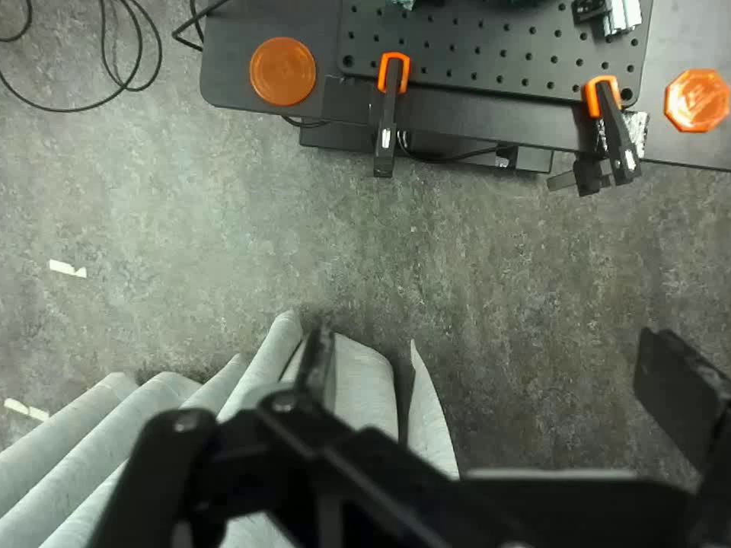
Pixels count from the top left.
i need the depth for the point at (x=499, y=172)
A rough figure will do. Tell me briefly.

Measured from the camera, the point at (x=499, y=172) is 155 cm away.

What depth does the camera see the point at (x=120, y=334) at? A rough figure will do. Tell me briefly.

In this image, the depth of the point at (x=120, y=334) is roughly 164 cm.

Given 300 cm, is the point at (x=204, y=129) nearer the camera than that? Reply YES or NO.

YES

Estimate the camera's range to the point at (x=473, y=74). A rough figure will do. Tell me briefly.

Seen from the camera, the point at (x=473, y=74) lies at a depth of 57 cm.

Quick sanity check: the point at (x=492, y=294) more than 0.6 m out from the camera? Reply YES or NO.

YES

